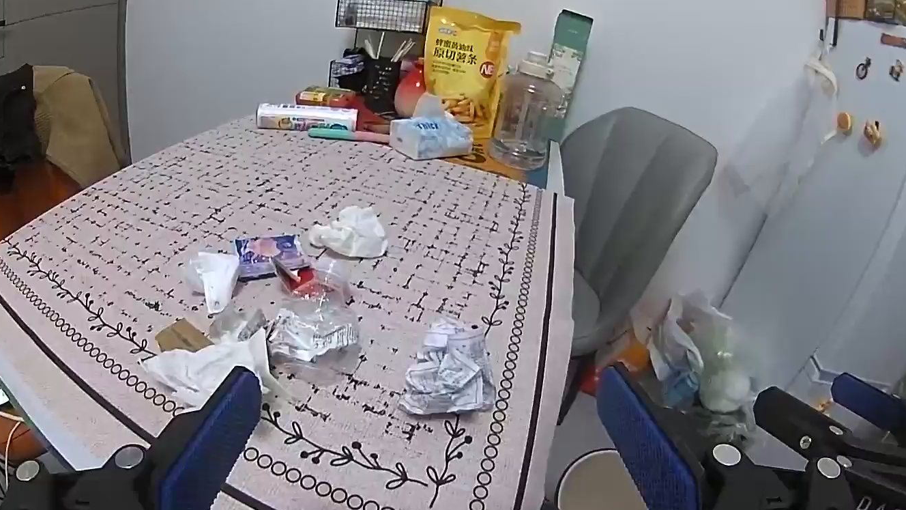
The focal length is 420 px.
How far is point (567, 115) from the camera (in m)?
1.109
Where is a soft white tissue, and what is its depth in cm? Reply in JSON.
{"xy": [353, 234], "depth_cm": 44.6}
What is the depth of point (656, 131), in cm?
93.0
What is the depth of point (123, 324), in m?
0.304
